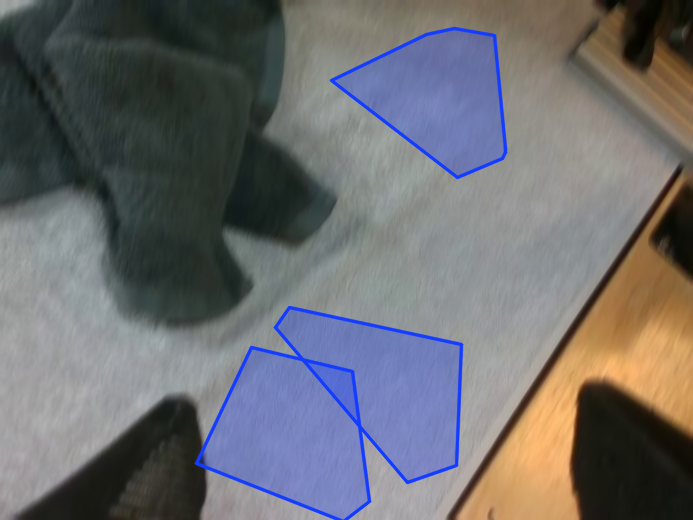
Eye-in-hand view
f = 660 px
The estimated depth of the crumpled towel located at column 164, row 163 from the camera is 32.5 centimeters.
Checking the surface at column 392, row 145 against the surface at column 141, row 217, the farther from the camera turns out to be the surface at column 392, row 145.
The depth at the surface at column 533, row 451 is 38.4 centimeters.
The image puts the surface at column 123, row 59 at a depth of 31.7 centimeters.
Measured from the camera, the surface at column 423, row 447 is 36.4 centimeters away.
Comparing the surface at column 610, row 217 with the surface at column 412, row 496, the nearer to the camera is the surface at column 412, row 496.
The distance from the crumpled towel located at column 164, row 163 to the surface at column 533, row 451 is 25.9 centimeters.
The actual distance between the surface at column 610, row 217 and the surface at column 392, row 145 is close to 16.7 centimeters.
